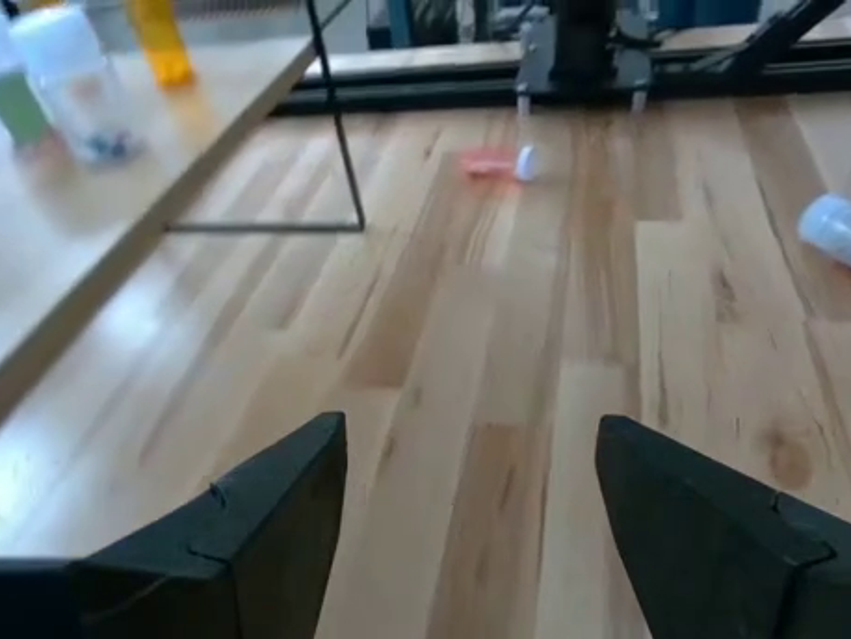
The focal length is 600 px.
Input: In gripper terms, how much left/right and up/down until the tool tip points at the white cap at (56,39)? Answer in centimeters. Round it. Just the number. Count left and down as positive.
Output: (+17, -9)
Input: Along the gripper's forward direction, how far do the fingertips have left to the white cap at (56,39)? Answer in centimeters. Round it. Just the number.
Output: 19
